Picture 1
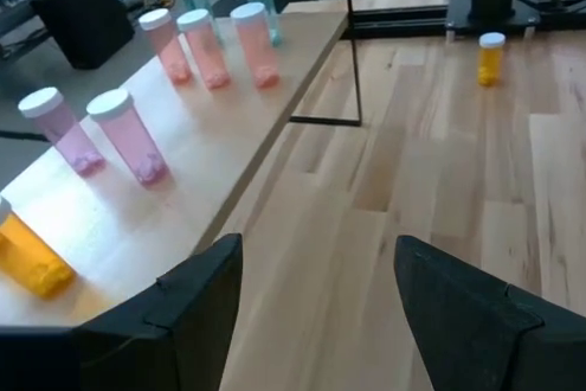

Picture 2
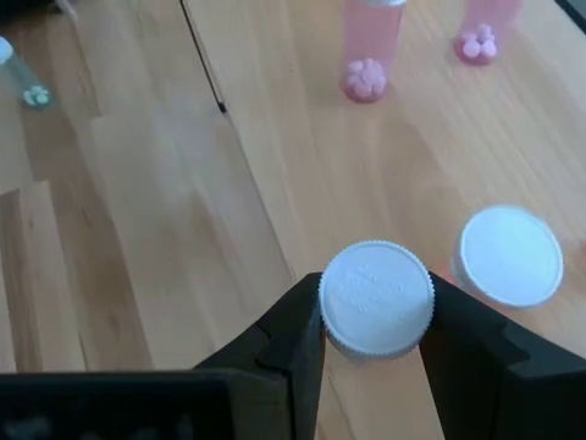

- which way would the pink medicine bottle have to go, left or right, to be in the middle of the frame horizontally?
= left
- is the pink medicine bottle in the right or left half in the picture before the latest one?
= left
